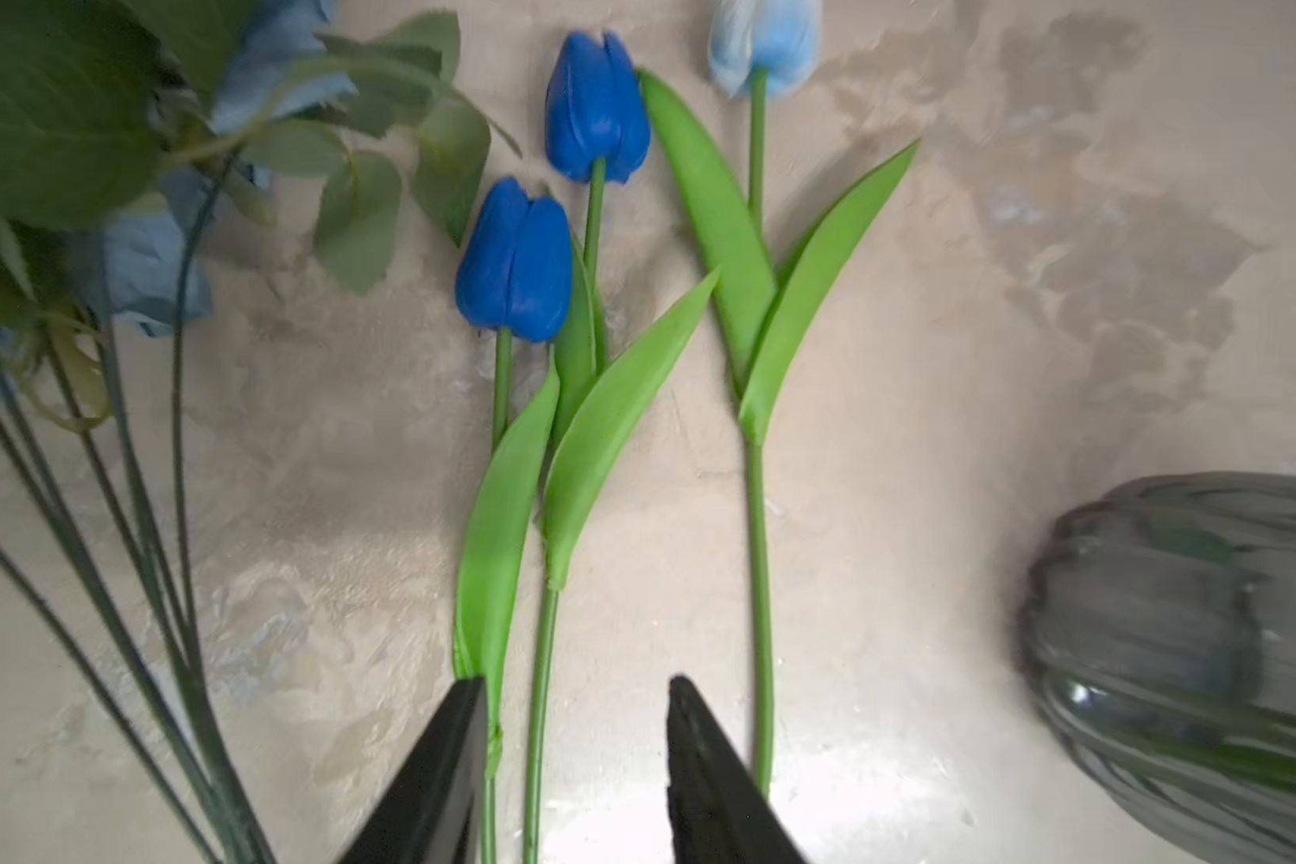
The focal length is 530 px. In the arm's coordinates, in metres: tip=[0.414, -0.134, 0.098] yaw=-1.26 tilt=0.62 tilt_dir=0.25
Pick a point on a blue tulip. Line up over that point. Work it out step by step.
Blue tulip: pixel (514, 282)
Going straight down, the gripper lands at: (556, 614)
Offset right in the image ≈ -0.013 m
Offset up in the image ≈ 0.093 m
Image right, in the arm's axes = (cos(yaw), sin(yaw)) = (cos(-1.26), sin(-1.26)) = (0.306, -0.952)
Image up, in the arm's axes = (-sin(yaw), cos(yaw)) = (0.952, 0.306)
Move = offset right × image right + offset up × image up = -0.013 × (0.306, -0.952) + 0.093 × (0.952, 0.306) = (0.085, 0.041) m
Target = tip + move = (0.414, -0.134) + (0.085, 0.041) = (0.499, -0.093) m
Length of the move = √(0.085² + 0.041²) = 0.094 m
Lined up already (within 0.02 m)? 0.094 ≥ 0.02, so no
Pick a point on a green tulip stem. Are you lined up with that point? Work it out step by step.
Green tulip stem: pixel (597, 168)
Going straight down, the gripper lands at: (556, 614)
Offset right in the image ≈ 0.012 m
Offset up in the image ≈ 0.130 m
Image right, in the arm's axes = (cos(yaw), sin(yaw)) = (cos(-1.26), sin(-1.26)) = (0.306, -0.952)
Image up, in the arm's axes = (-sin(yaw), cos(yaw)) = (0.952, 0.306)
Move = offset right × image right + offset up × image up = 0.012 × (0.306, -0.952) + 0.130 × (0.952, 0.306) = (0.127, 0.028) m
Target = tip + move = (0.414, -0.134) + (0.127, 0.028) = (0.541, -0.106) m
Length of the move = √(0.127² + 0.028²) = 0.130 m
Lined up (within 0.02 m)? 0.130 ≥ 0.02, so no
